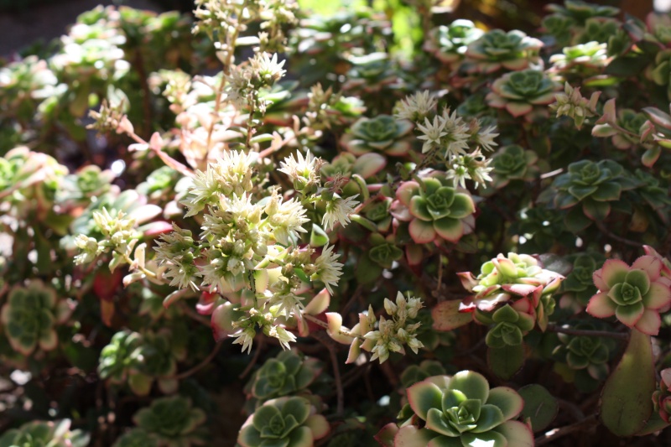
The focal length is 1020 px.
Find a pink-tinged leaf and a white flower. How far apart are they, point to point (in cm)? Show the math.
Pink-tinged leaf: pixel (627, 396), depth ≈ 65.3 cm
White flower: pixel (328, 268), depth ≈ 60.4 cm
Offset in the image plane ≈ 20.8 cm
Depth offset = 65.3 - 60.4 = 4.9 cm
Straight-line distance = sqrt(offset in the image plane^2 + depth offset^2) = sqrt(20.8^2 + 4.9^2) = 21.4 cm
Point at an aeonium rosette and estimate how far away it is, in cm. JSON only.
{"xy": [511, 289], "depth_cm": 63.8}
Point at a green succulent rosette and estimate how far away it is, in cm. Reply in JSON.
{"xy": [283, 424], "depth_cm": 69.3}
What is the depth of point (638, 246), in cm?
76.6
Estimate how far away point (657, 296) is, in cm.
62.5
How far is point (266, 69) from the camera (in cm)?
66.7
